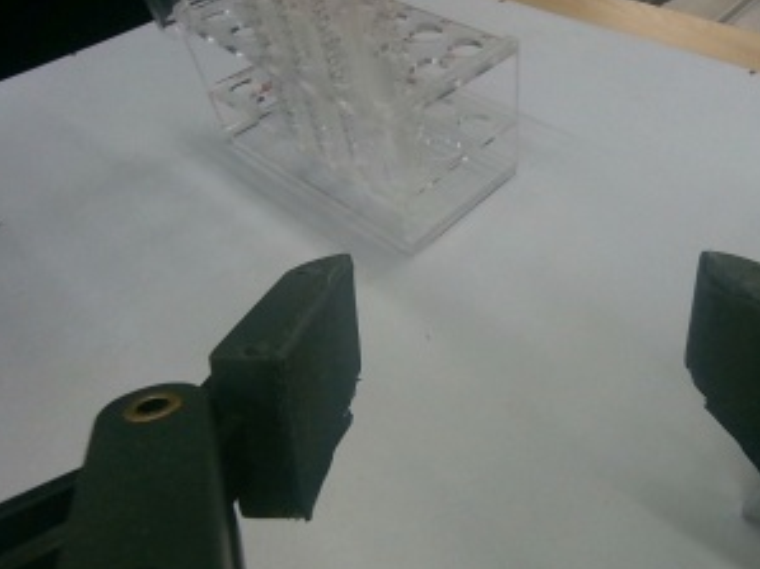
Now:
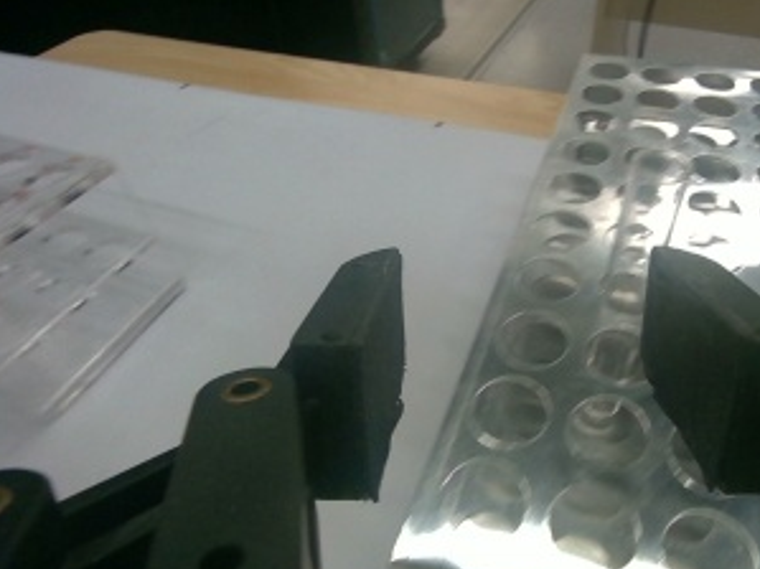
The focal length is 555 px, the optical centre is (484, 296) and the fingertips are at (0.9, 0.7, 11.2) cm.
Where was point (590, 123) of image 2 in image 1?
out of view
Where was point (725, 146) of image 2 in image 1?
out of view
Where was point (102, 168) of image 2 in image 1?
[510, 48]
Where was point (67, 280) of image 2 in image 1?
[444, 142]
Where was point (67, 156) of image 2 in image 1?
[479, 33]
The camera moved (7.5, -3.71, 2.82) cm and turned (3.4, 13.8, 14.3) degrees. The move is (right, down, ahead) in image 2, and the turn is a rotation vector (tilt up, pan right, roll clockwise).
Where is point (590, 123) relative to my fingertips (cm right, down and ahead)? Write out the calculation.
Same point in image 1: out of view, so can't triangulate
Estimated depth ≈ 22.4 cm
Right of the camera = (x - centre x) · depth / focal length = (590 - 484) · 22.4 / 555 = 4.3 cm
Down from the camera = (y - centre y) · depth / focal length = (123 - 296) · 22.4 / 555 = -7.0 cm
Offset = (right, down, depth) - fingertips = (4.3, -7.0, 22.4) - (0.9, 0.7, 11.2) = (3.4, -7.7, 11.2) cm
Between the fingers? no
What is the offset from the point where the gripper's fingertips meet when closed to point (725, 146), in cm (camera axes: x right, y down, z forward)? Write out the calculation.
Same point in image 1: out of view, so can't triangulate
Estimated depth ≈ 21.1 cm
Right of the camera = (x - centre x) · depth / focal length = (725 - 484) · 21.1 / 555 = 9.2 cm
Down from the camera = (y - centre y) · depth / focal length = (146 - 296) · 21.1 / 555 = -5.7 cm
Offset = (right, down, depth) - fingertips = (9.2, -5.7, 21.1) - (0.9, 0.7, 11.2) = (8.3, -6.4, 9.9) cm
Between the fingers? no
